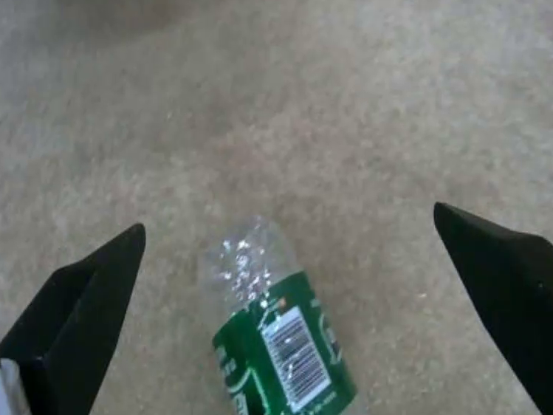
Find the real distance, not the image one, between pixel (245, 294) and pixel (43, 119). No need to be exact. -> About 0.22 metres apart.
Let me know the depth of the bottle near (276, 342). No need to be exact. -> Looks like 0.17 metres.
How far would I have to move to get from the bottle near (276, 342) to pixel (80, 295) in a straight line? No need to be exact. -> Straight line: 0.10 metres.
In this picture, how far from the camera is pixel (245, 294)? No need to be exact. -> Close to 0.19 metres.
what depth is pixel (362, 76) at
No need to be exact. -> Somewhere near 0.33 metres.
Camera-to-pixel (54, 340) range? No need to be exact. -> 0.08 metres or so.
